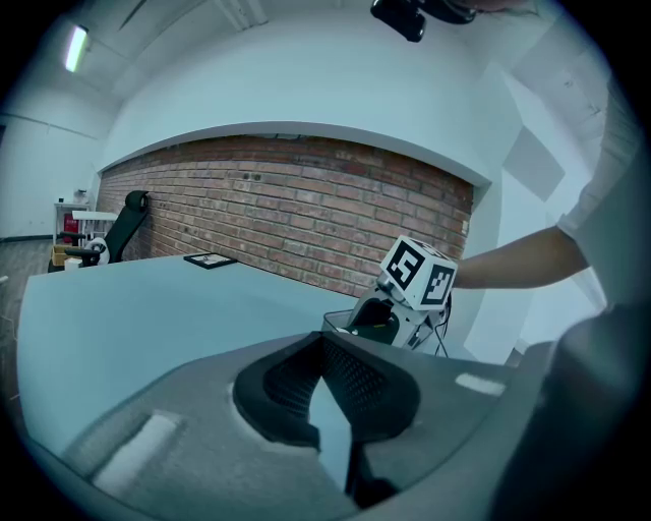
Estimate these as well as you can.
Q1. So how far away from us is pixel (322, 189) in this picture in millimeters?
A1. 646 millimetres

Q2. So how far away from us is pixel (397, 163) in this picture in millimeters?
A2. 590 millimetres

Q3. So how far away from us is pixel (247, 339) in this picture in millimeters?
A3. 264 millimetres

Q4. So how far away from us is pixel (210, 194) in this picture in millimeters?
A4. 722 millimetres

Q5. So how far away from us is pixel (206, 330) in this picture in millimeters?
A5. 244 millimetres

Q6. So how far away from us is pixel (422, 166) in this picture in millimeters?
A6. 574 millimetres

